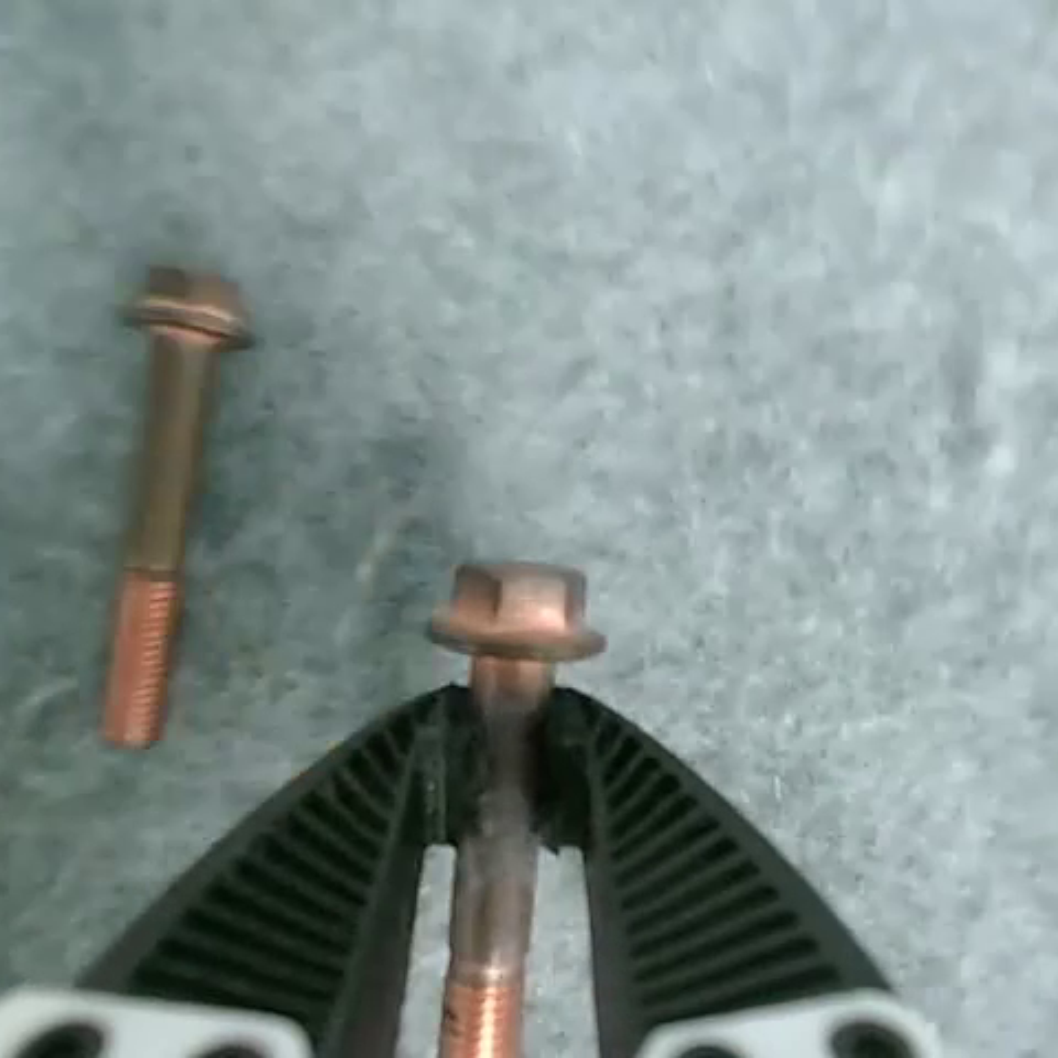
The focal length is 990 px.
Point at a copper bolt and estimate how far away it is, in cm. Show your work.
Pixel: (516, 616)
Edges: (514, 562), (525, 963)
Span in the image = sqrt((525 - 514)**2 + (963 - 562)**2) = 401 px
Physical span ~ 4.7 cm
Distance from the camera = focal length * physical span / span in the image = 990 * 4.7 / 401 = 11.6 cm
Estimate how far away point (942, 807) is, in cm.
15.1
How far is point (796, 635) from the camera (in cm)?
15.5
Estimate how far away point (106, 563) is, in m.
0.161
